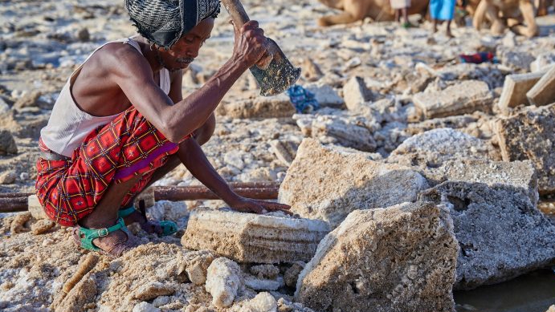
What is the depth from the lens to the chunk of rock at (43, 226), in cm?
321.1
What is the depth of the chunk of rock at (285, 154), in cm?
457.4
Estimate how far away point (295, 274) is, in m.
2.613
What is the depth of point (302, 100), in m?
5.820
